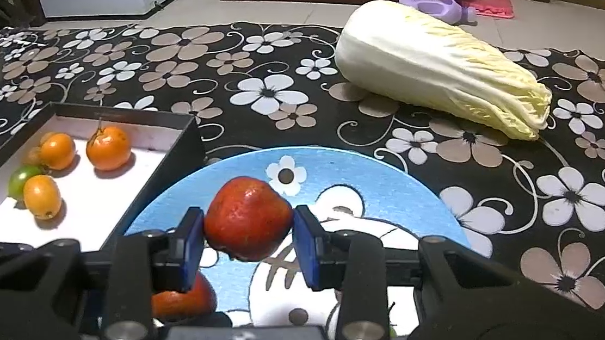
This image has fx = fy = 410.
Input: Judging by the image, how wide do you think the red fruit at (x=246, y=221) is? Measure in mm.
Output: About 29 mm
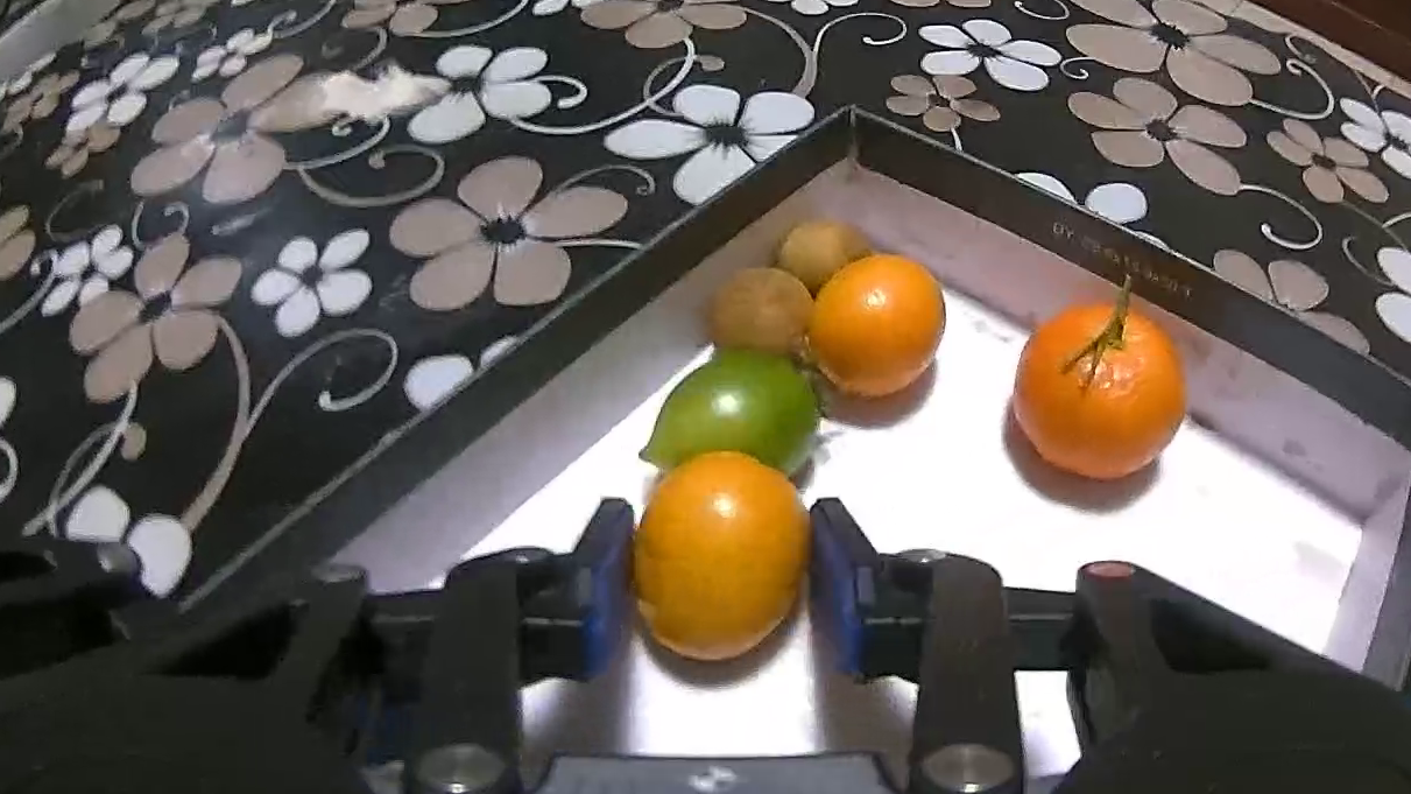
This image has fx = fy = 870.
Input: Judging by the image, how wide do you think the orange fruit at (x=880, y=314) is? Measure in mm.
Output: About 29 mm
